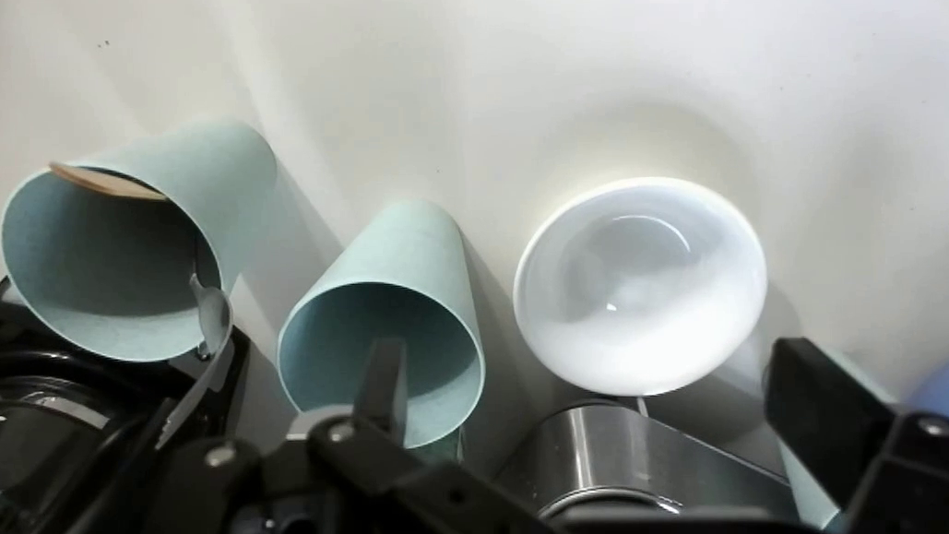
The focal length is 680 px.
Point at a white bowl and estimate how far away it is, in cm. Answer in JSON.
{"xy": [641, 291], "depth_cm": 40.0}
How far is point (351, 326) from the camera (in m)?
0.339
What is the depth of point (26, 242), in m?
0.275
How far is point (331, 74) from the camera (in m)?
0.353
